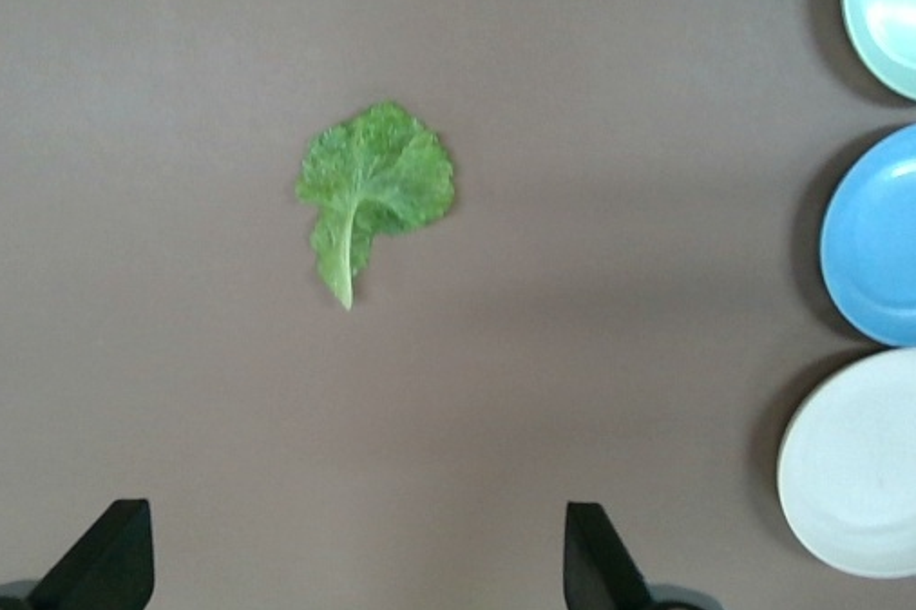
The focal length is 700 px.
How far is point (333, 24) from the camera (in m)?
0.575
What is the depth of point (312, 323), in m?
0.629
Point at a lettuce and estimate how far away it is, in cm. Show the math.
Position in the image: (368, 189)
Edge pixels: (309, 244), (428, 127)
Apparent size = √((428 - 309)² + (244 - 127)²) = 167 px
Physical size ≈ 14.3 cm
Depth = focal length · physical size / apparent size = 700 · 14.3 / 167 = 59.9 cm
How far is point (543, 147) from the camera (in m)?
0.598
